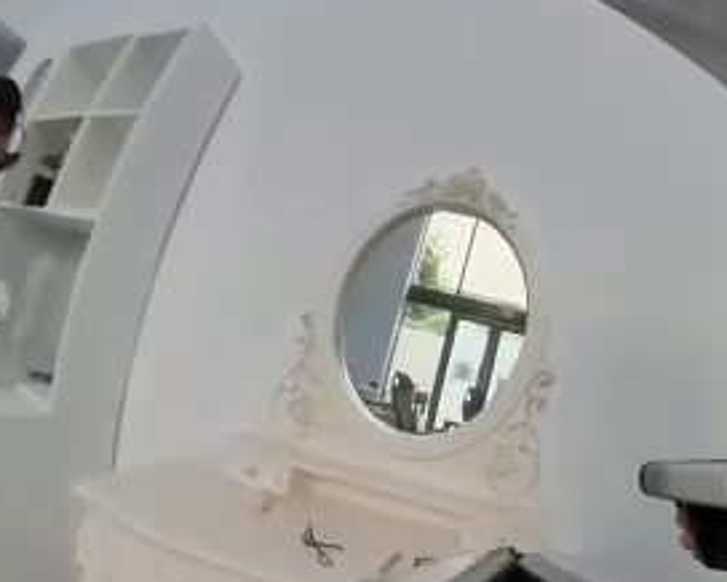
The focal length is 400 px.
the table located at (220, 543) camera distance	59.5 cm.
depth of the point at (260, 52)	142.0 cm.
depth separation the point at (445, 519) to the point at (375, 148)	36.3 cm.
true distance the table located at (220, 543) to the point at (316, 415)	42.1 cm.
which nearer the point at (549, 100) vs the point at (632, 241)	The point at (632, 241).
